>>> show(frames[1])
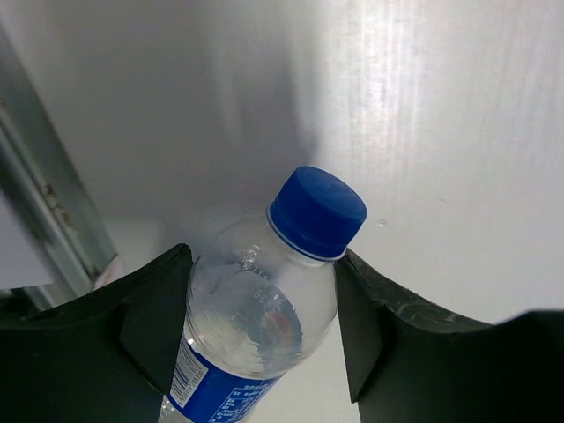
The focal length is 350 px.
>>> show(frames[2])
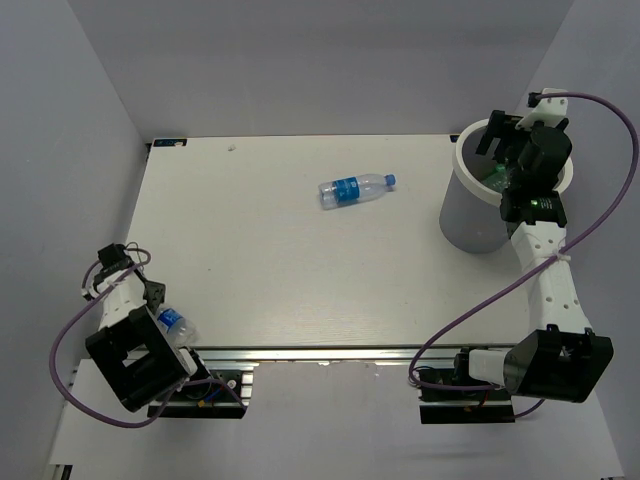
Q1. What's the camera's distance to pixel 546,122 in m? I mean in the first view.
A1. around 0.144 m

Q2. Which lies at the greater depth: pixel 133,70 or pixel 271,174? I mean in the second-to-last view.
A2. pixel 271,174

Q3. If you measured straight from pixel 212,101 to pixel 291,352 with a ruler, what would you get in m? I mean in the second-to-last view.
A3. around 0.099 m

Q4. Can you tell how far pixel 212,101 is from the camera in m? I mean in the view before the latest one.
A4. around 0.136 m

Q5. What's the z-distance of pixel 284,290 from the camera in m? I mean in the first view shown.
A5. around 0.120 m

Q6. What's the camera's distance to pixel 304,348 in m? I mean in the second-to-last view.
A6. around 0.126 m

